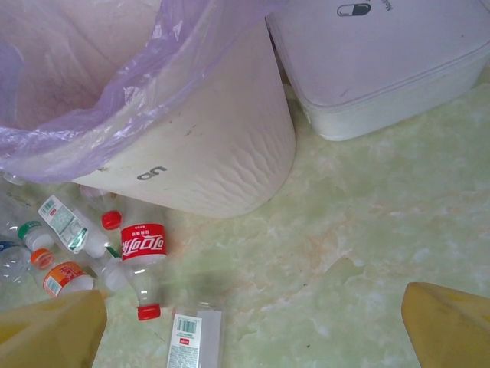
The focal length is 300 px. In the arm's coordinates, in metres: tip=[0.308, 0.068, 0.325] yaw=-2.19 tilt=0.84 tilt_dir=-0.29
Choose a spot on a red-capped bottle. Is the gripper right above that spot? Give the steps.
Red-capped bottle: pixel (143, 241)
Where the gripper would land: (337, 292)
Error right in the image ≈ -0.249 m
Error up in the image ≈ 0.072 m
Image right, in the arm's axes = (cos(yaw), sin(yaw)) = (cos(-2.19), sin(-2.19)) = (-0.580, -0.814)
Image up, in the arm's axes = (-sin(yaw), cos(yaw)) = (0.814, -0.580)
Move = error right × image right + error up × image up = -0.249 × (-0.580, -0.814) + 0.072 × (0.814, -0.580) = (0.203, 0.161) m
Goal = tip + move = (0.308, 0.068) + (0.203, 0.161) = (0.511, 0.229) m
Distance to move = √(0.203² + 0.161²) = 0.259 m
Lined up (within 0.02 m)? 0.259 ≥ 0.02, so no
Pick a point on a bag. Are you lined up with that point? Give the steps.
Bag: pixel (80, 61)
Where the gripper would land: (337, 292)
Error right in the image ≈ -0.237 m
Error up in the image ≈ 0.253 m
Image right, in the arm's axes = (cos(yaw), sin(yaw)) = (cos(-2.19), sin(-2.19)) = (-0.580, -0.814)
Image up, in the arm's axes = (-sin(yaw), cos(yaw)) = (0.814, -0.580)
Move = error right × image right + error up × image up = -0.237 × (-0.580, -0.814) + 0.253 × (0.814, -0.580) = (0.343, 0.046) m
Goal = tip + move = (0.308, 0.068) + (0.343, 0.046) = (0.651, 0.114) m
Distance to move = √(0.343² + 0.046²) = 0.346 m
Lined up (within 0.02 m)? 0.346 ≥ 0.02, so no
